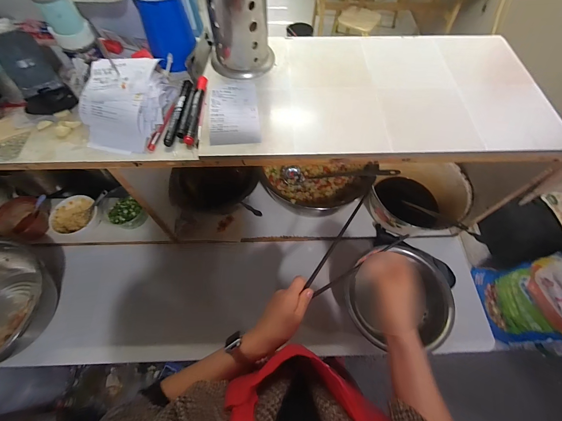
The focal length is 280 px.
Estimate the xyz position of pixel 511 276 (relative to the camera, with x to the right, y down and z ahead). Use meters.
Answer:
(1.120, 0.320, 1.341)

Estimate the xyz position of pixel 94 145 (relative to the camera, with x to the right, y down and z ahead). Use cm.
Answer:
(-29.6, -10.4, 43.9)

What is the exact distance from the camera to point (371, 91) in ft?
1.61

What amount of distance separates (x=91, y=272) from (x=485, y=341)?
96.7 centimetres

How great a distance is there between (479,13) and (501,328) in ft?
7.15

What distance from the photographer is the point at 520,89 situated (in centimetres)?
53.0

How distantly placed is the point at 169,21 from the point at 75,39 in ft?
0.48

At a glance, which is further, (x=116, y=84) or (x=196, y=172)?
(x=196, y=172)

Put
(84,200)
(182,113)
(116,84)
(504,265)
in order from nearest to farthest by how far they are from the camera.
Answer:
(116,84)
(182,113)
(84,200)
(504,265)

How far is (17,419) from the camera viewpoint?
86.9 centimetres

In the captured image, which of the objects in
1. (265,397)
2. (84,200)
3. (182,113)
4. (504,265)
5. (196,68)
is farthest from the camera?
(504,265)

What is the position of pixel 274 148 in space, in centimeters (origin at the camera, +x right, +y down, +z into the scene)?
(-1.0, -9.7, 43.2)

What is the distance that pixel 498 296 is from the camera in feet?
4.66

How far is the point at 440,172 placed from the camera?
2.319ft

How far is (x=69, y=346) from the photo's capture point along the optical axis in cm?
62.8

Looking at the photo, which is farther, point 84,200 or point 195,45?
point 84,200

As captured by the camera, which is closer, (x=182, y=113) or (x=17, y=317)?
(x=182, y=113)

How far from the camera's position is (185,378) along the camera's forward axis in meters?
0.42

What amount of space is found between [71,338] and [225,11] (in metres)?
0.75

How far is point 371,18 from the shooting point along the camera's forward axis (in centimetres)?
223.1

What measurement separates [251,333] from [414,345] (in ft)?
0.80

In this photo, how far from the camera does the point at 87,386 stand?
3.848 feet

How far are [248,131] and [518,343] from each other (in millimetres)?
1928
